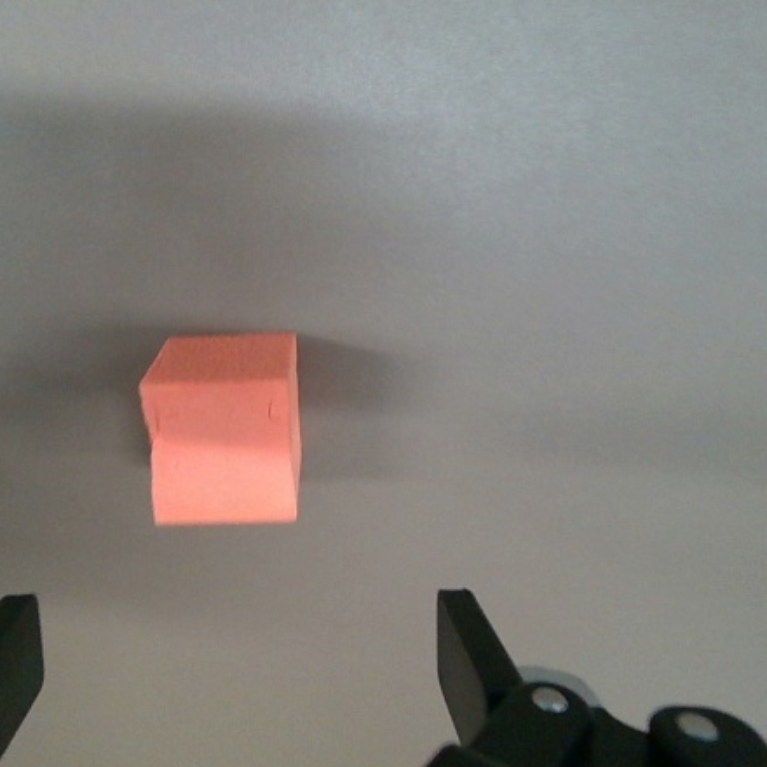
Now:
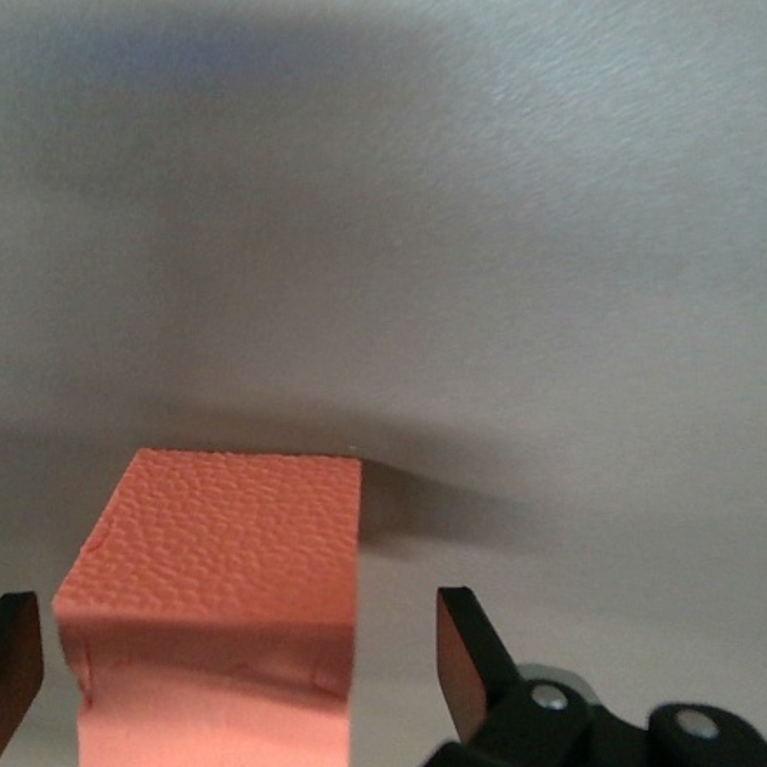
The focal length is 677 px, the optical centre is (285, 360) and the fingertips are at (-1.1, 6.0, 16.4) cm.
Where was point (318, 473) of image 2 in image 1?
[271, 338]
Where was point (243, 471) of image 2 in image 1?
[229, 340]
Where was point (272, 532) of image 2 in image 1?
[246, 359]
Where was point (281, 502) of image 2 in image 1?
[250, 349]
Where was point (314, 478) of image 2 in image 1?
[269, 340]
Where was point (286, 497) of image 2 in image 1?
[253, 348]
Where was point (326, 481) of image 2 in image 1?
[275, 341]
